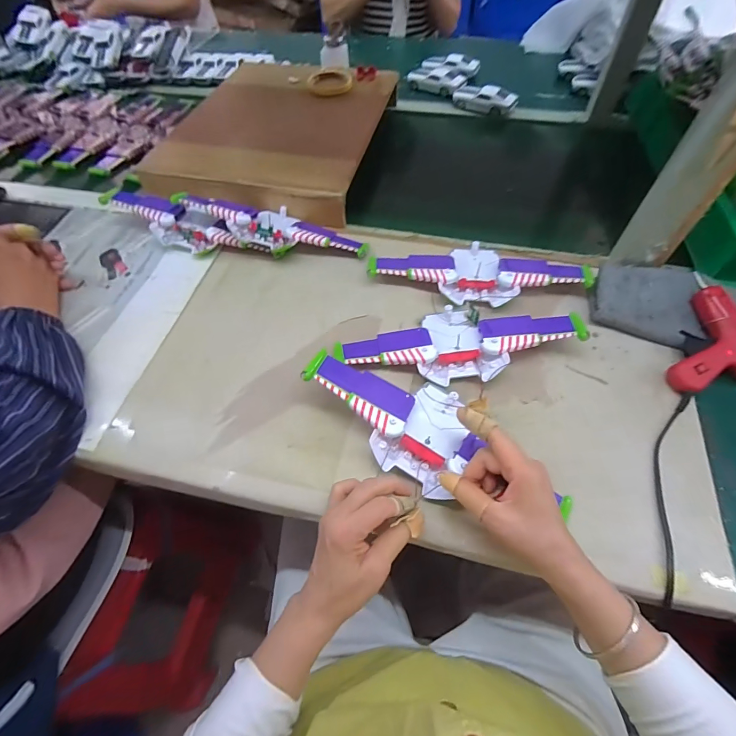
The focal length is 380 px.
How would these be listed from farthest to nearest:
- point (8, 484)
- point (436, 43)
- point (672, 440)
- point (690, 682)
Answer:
point (436, 43) > point (672, 440) > point (8, 484) > point (690, 682)

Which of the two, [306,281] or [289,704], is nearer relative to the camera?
[289,704]

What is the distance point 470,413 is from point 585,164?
775 mm

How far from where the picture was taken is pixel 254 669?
303mm

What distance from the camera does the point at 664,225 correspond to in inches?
18.45

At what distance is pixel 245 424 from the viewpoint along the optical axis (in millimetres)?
433

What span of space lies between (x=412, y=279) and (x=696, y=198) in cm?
33.4

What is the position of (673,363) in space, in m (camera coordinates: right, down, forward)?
(0.366, -0.005, 0.453)

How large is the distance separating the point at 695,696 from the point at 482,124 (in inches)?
38.61

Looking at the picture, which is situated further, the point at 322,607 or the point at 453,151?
the point at 453,151

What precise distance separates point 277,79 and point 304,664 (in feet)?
3.184

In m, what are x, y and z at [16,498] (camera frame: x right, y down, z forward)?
(-0.334, 0.124, 0.359)

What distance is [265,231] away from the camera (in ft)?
1.812

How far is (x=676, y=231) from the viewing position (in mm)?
469

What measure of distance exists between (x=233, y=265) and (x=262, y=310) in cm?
10.9

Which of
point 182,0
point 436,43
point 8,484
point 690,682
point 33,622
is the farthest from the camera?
point 182,0

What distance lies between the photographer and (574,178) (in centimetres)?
84.5

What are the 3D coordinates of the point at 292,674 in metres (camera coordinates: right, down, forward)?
(-0.061, 0.244, 0.302)

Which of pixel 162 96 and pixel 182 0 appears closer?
pixel 162 96

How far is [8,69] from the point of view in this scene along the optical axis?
100.6 centimetres

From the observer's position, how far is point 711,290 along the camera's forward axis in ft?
1.517

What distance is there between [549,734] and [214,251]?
0.674 meters

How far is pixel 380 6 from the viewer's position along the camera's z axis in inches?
43.09
